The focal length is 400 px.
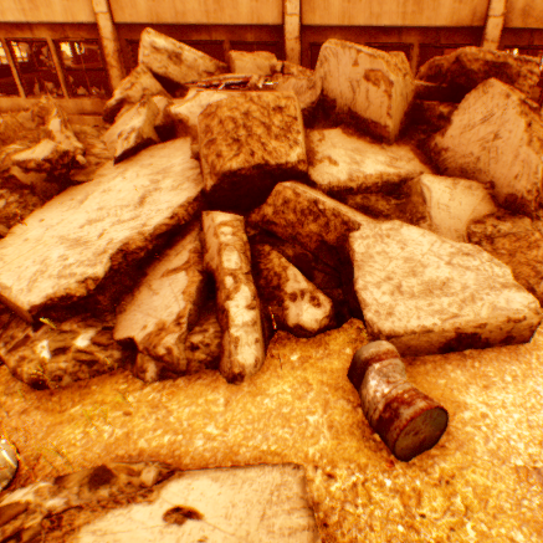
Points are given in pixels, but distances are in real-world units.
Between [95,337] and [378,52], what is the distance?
575 centimetres

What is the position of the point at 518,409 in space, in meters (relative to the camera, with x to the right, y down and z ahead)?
(2.21, 1.23, 3.31)

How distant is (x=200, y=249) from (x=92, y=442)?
98.0 inches

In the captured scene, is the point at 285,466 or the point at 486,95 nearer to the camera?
the point at 285,466

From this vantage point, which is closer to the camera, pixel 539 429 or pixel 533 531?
pixel 533 531

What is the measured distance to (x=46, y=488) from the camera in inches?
123

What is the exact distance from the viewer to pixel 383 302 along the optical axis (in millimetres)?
3973

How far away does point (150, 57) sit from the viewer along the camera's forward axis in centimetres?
963

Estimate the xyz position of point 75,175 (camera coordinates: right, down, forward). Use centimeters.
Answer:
(-338, -168, 741)

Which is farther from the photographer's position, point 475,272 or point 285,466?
point 475,272

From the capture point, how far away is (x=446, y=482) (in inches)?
114

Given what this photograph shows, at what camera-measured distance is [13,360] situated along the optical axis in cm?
483

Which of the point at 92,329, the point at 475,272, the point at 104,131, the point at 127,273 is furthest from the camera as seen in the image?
the point at 104,131

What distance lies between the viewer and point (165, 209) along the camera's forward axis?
5.85m

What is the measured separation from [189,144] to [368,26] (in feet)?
19.7

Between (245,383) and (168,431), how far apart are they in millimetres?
805

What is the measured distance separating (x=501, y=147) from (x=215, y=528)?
6.02m

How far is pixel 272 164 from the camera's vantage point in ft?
18.4

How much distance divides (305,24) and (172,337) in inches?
364

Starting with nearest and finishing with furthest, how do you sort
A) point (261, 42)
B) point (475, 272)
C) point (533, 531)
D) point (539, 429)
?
point (533, 531)
point (539, 429)
point (475, 272)
point (261, 42)

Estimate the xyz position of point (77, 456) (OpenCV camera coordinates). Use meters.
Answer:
(-1.73, 1.69, 3.89)

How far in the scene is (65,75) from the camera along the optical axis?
40.3 feet

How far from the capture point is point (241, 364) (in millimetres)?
4111
